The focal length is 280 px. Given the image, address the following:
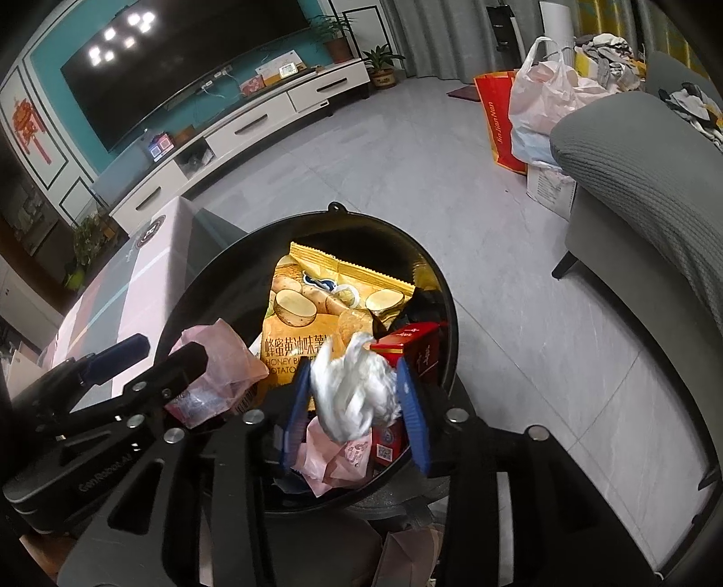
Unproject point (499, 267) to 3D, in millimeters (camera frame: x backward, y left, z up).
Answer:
(-628, -352, 64)

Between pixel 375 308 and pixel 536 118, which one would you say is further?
pixel 536 118

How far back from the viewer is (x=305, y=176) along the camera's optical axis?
119.8cm

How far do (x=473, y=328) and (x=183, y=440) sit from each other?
0.593 metres

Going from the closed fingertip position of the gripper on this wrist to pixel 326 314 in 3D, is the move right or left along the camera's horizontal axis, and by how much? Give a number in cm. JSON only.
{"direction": "left", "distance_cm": 2.4}

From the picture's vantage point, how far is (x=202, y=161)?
148.6cm

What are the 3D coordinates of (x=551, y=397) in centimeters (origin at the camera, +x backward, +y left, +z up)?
(-42.7, -38.3, -20.6)

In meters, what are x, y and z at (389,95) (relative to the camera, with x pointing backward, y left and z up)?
(-1.653, -0.225, 1.451)

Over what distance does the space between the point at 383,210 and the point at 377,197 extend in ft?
0.284

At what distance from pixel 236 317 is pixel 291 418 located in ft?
0.636

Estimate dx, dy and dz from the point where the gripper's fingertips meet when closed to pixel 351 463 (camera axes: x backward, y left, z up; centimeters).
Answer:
(-1.4, 0.5, -6.4)

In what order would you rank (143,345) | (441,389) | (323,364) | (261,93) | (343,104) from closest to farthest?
(441,389)
(323,364)
(143,345)
(261,93)
(343,104)

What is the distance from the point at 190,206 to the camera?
452mm

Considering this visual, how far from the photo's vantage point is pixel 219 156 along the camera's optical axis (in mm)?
1485

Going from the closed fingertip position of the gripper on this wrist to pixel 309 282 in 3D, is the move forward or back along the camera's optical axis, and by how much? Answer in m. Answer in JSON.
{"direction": "forward", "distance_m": 0.074}

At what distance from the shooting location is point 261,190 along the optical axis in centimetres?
126.6

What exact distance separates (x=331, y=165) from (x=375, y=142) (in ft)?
0.807

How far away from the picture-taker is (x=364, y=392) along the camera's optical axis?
0.117 m

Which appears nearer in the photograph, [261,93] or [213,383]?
[213,383]

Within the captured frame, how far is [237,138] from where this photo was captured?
4.826 ft

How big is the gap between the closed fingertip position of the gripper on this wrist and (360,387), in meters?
0.013

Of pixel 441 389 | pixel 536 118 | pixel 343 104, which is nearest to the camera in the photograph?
pixel 441 389

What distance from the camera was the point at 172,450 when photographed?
5.6 centimetres

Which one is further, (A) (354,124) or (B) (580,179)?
(A) (354,124)

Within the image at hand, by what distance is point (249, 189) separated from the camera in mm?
1326

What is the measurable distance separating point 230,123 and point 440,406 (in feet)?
6.235

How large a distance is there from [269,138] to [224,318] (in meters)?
1.804
